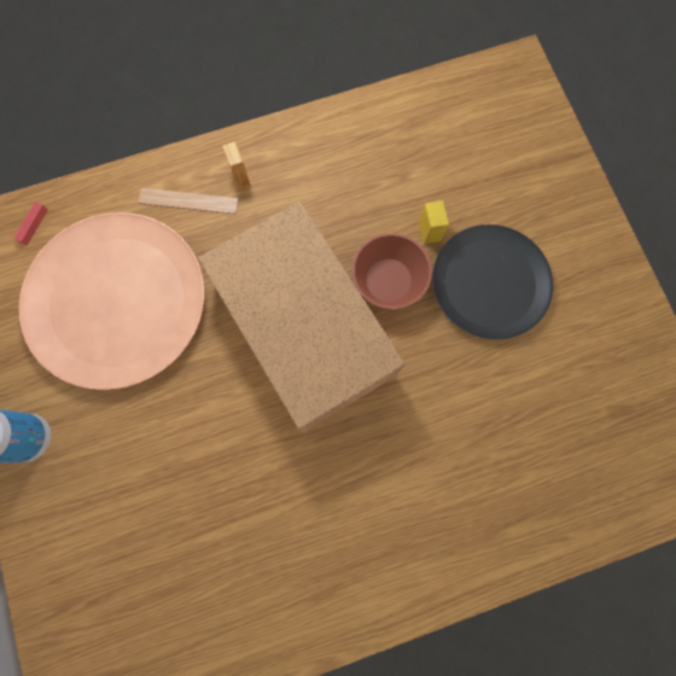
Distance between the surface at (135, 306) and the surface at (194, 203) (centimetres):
18.1
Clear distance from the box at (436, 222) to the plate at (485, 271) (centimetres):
0.9
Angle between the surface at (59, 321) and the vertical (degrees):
90
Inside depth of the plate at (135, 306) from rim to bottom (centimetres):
1.7
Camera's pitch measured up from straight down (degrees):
12
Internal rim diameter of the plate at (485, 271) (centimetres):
17.5
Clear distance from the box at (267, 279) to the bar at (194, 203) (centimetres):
8.0
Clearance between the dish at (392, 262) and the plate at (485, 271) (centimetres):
1.8
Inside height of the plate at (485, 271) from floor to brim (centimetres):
1.2
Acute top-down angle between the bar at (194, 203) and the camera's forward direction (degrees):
84
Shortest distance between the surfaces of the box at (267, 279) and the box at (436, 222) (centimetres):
14.5
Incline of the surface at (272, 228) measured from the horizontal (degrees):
0
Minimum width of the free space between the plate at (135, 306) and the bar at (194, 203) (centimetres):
3.3
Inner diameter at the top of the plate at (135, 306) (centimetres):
26.0
